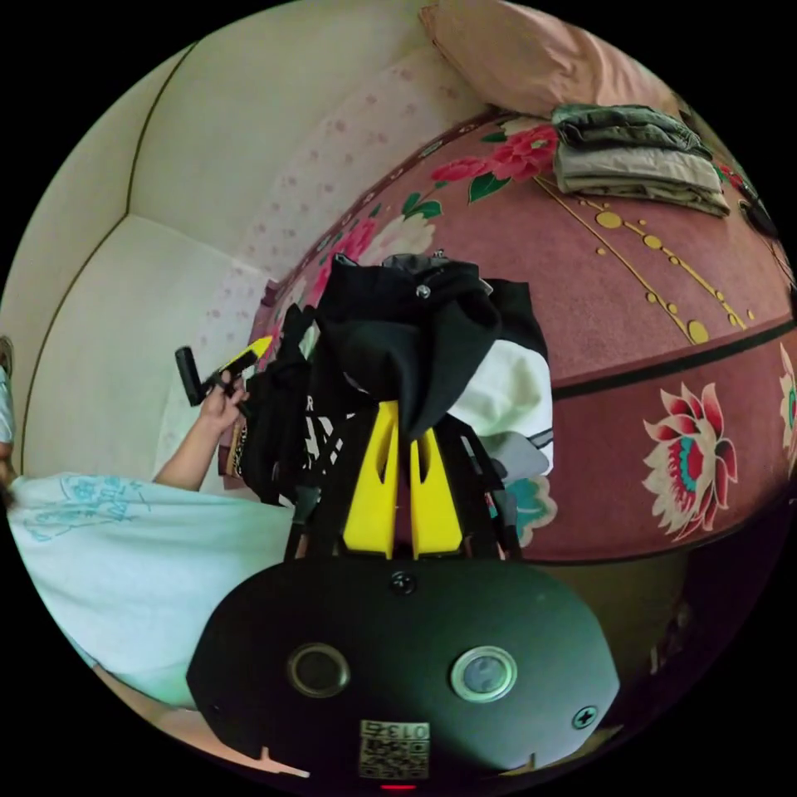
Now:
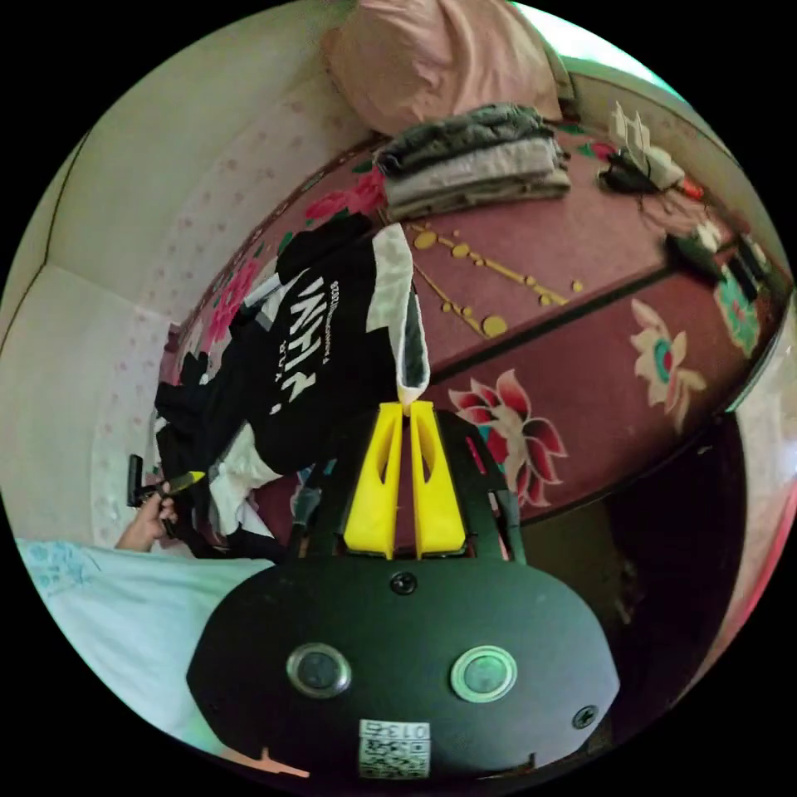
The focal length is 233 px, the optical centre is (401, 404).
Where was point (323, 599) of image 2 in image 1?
on the gripper
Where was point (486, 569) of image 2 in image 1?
on the gripper
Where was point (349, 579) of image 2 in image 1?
on the gripper
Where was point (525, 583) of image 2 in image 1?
on the gripper
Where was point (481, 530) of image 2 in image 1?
on the gripper
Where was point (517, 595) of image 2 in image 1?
on the gripper
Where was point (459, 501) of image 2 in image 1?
on the gripper
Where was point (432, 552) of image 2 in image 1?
on the gripper
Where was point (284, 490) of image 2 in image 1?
hidden
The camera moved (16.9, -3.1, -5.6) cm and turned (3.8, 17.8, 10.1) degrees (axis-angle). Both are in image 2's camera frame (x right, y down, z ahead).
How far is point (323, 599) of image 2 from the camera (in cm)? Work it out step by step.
Same point in image 1: it moves with the camera, so can't triangulate
Depth by eye: about 4.0 cm
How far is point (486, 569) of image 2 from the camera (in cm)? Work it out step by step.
Same point in image 1: it moves with the camera, so can't triangulate
Depth by eye: about 4.6 cm
